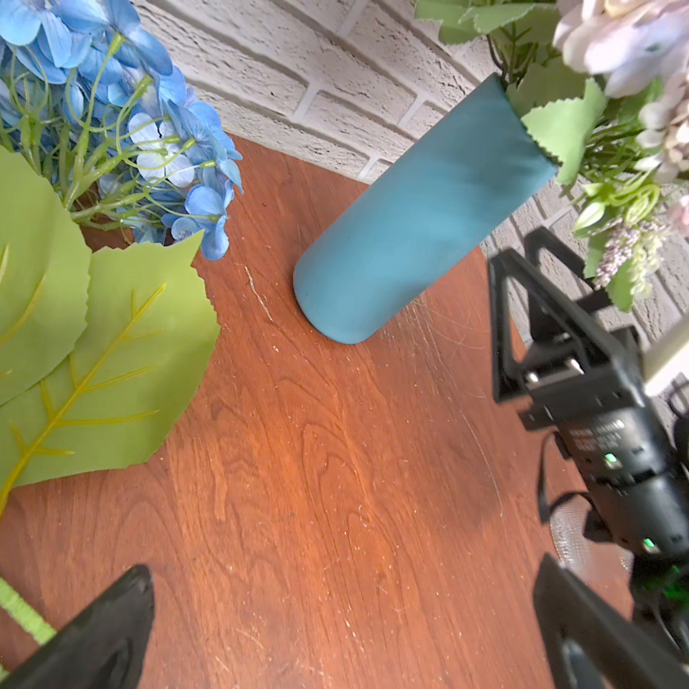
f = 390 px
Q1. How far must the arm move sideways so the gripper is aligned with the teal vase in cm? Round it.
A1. 5 right

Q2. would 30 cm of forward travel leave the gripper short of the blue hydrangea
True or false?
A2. false

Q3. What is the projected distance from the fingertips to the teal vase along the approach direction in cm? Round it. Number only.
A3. 22

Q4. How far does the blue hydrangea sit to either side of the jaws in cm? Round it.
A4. 14 left

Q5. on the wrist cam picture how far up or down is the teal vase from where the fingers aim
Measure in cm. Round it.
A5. 6 up

